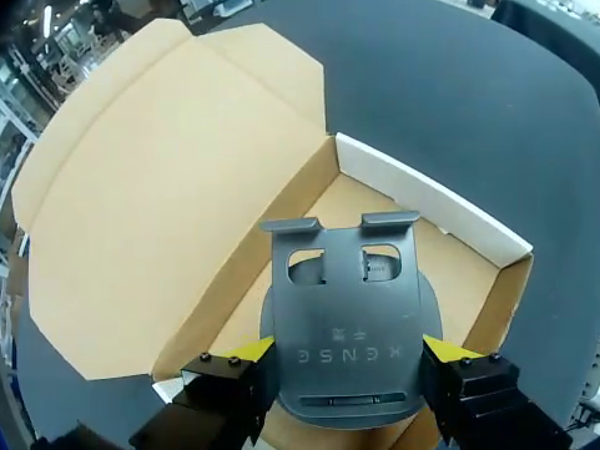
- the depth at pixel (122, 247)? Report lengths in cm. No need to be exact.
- 13 cm
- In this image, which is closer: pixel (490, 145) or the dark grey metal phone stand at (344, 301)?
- the dark grey metal phone stand at (344, 301)
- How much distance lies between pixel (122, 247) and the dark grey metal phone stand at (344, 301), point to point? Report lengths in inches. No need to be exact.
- 5 in
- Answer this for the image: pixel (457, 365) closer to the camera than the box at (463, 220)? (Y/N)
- Y
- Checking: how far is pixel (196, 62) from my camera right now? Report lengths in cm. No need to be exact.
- 15 cm
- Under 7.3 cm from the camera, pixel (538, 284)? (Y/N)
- N
